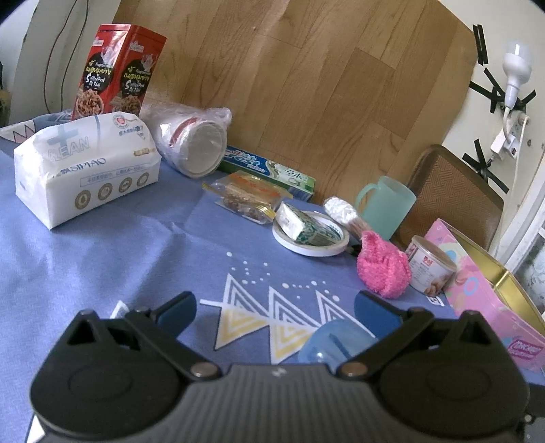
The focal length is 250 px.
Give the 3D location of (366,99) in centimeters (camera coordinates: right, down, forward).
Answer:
(16.4, -25.1, 40.7)

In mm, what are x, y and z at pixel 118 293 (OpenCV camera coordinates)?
(-100, 37, 133)

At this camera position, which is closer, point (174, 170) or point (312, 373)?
point (312, 373)

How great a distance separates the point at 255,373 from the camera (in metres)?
0.057

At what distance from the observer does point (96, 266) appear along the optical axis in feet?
0.456

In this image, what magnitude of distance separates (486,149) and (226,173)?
1.966 feet

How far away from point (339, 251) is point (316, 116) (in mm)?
284

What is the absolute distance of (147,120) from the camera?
31.8 cm

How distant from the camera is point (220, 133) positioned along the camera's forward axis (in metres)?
0.333

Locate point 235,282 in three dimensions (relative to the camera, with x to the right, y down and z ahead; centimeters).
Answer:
(-3.3, 3.8, 19.1)

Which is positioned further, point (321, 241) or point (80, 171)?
point (321, 241)

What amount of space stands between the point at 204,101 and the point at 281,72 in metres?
0.151

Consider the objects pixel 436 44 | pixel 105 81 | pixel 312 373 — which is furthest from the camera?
pixel 436 44

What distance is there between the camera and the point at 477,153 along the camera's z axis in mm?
444

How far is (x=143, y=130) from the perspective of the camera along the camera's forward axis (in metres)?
0.228

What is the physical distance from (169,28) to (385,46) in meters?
0.407

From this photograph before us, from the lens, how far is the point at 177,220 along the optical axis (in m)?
0.225

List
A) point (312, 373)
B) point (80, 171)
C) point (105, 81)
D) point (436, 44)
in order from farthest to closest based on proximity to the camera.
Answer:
point (436, 44) → point (105, 81) → point (80, 171) → point (312, 373)

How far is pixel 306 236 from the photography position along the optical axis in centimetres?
25.5

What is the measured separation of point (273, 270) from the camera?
226 millimetres

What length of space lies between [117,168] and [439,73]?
56.6 cm

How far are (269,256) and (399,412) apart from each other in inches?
8.06
